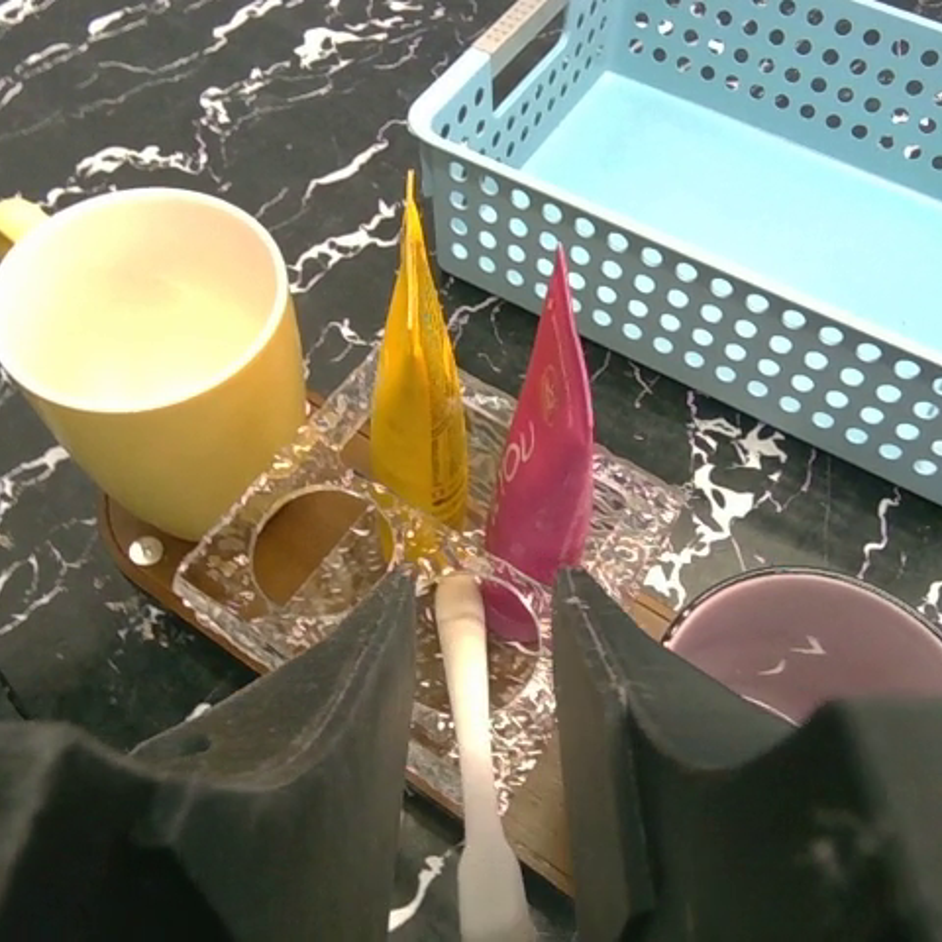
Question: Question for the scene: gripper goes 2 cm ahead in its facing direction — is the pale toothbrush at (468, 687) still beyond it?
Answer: No

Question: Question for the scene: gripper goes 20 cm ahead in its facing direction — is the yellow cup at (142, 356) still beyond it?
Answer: No

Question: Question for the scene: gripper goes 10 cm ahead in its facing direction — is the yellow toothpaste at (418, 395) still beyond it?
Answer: No

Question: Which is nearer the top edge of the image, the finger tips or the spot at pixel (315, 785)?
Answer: The finger tips

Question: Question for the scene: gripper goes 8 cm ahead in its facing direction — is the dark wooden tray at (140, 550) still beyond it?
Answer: Yes

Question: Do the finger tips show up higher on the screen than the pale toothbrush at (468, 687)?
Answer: Yes

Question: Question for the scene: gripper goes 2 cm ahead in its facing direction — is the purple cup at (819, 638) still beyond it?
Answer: Yes

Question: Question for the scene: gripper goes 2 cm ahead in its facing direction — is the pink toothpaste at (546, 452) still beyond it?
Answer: Yes

